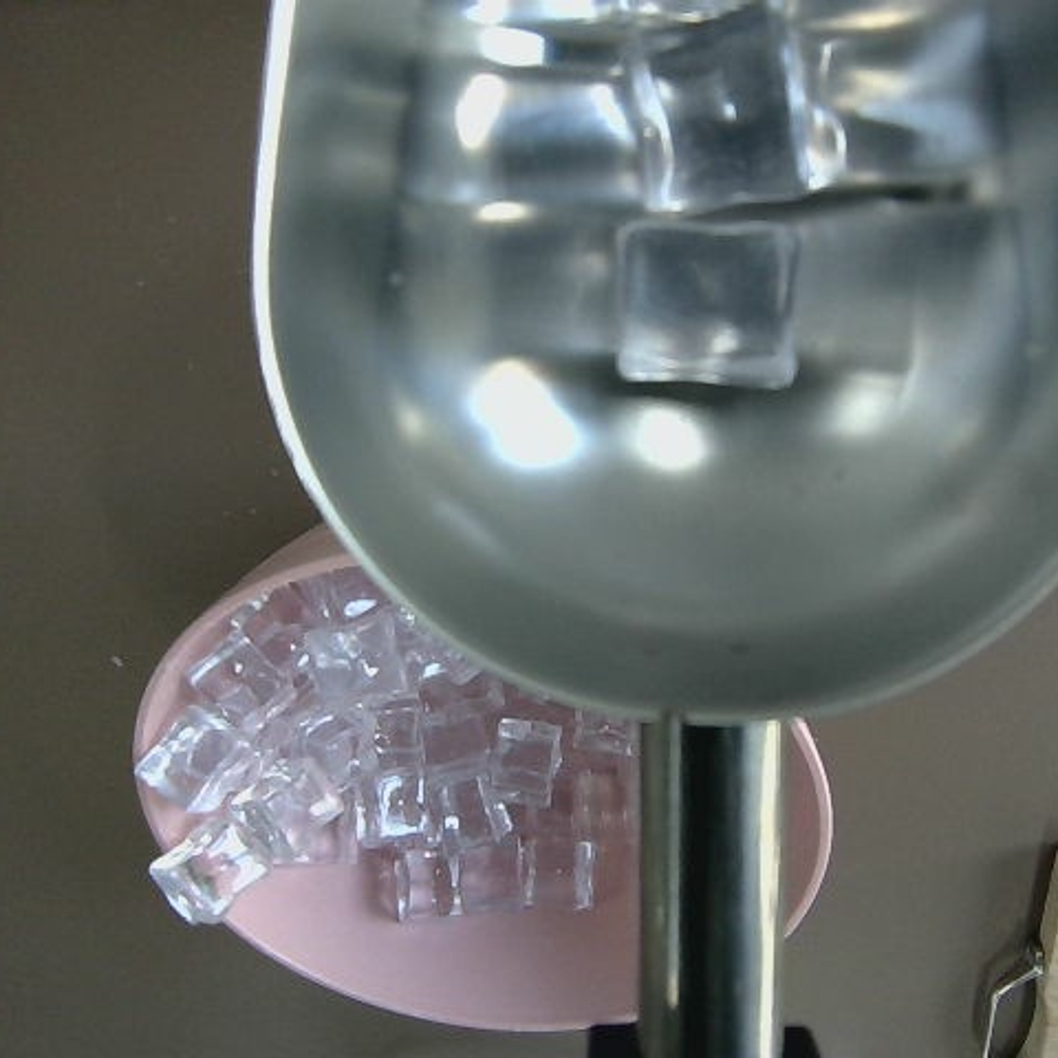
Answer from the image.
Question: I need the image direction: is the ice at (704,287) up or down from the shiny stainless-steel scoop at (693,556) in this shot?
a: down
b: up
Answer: b

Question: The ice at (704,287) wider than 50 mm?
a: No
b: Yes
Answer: a

